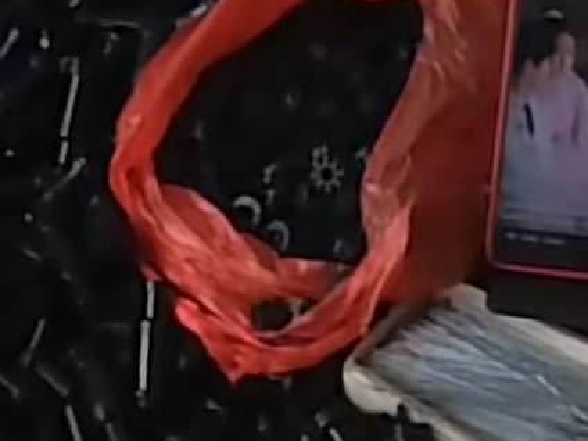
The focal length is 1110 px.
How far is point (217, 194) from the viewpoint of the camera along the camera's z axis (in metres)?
0.606

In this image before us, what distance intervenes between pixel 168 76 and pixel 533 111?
0.199 metres

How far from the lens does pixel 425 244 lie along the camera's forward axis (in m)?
0.588

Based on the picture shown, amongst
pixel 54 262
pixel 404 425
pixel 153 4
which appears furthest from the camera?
pixel 153 4

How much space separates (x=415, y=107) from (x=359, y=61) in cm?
6.5

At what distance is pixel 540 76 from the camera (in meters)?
0.535

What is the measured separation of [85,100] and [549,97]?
266 millimetres

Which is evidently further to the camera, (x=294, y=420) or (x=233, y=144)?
(x=233, y=144)

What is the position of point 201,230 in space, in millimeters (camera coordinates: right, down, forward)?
(-47, 5, 577)

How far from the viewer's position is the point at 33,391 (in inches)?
22.29

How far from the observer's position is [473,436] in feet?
1.734

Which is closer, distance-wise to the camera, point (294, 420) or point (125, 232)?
point (294, 420)

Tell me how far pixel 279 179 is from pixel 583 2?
7.46 inches

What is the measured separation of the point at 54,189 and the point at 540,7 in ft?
0.929

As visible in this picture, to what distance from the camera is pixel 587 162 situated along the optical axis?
0.536 metres

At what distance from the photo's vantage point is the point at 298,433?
54.5 cm

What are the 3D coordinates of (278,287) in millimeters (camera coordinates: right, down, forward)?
(-8, 34, 564)

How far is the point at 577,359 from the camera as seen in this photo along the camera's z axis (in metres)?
0.553

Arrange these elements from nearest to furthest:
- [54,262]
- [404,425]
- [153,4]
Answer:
[404,425] < [54,262] < [153,4]

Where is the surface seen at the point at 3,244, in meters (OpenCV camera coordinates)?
(-0.155, 0.013, 0.610)

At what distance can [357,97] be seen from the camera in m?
0.609

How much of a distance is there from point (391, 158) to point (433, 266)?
0.070m

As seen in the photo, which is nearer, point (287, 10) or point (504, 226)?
point (504, 226)
